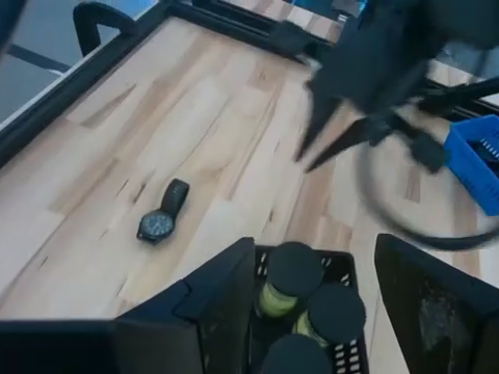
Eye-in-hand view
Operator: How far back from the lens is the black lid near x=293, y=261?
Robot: 27.6 centimetres.
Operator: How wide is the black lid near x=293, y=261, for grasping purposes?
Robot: 4.6 centimetres.
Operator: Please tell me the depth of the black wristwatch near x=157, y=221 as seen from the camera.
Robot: 36.0 centimetres.
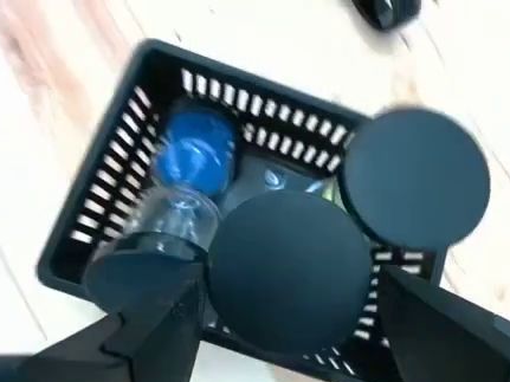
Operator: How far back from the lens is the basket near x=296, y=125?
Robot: 18.6 centimetres.
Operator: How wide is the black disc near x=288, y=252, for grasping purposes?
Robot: 4.4 centimetres.
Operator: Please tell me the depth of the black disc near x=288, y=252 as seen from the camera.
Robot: 10.7 centimetres.
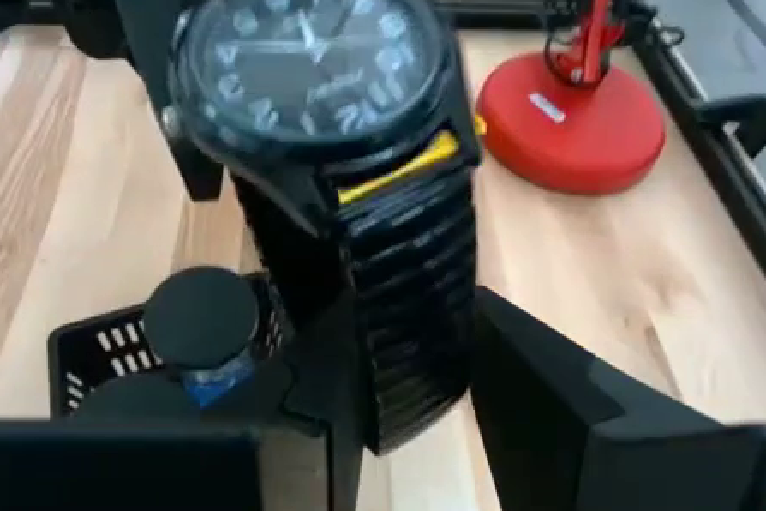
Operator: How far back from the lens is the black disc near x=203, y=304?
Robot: 23.2 centimetres.
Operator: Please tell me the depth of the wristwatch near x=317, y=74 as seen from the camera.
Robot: 6.8 centimetres.
